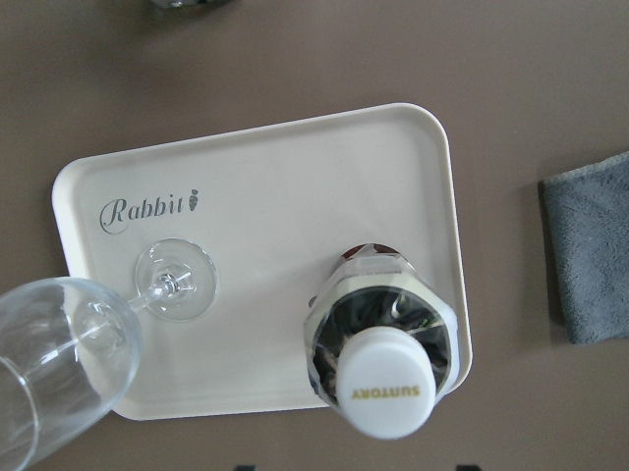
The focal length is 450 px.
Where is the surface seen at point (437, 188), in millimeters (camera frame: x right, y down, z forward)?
(89, -33, 331)

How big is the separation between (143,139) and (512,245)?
0.953 feet

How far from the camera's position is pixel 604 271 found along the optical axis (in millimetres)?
317

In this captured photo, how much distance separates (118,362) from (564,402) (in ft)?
1.046

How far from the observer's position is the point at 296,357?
0.367m

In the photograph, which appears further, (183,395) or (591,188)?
(183,395)

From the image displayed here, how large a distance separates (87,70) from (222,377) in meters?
0.267

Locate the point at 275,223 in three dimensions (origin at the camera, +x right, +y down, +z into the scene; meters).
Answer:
(-0.031, -0.008, 0.351)

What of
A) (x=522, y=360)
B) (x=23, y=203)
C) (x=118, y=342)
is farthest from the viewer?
(x=23, y=203)

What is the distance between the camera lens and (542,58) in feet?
1.015

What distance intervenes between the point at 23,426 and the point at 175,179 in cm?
21.7

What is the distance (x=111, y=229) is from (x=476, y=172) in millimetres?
287

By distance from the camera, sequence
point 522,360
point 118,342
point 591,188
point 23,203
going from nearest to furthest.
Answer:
point 118,342, point 591,188, point 522,360, point 23,203

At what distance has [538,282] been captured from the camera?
0.334 m

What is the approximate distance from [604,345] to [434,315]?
217mm

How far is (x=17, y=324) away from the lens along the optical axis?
18.2cm

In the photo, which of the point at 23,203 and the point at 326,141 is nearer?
the point at 326,141

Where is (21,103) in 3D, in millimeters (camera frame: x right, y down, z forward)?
(-236, -105, 362)

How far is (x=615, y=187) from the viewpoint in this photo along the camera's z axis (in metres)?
0.307

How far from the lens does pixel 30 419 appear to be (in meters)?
0.173

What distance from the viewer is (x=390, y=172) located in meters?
0.333

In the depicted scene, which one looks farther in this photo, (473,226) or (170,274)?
(170,274)

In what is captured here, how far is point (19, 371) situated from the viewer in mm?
172
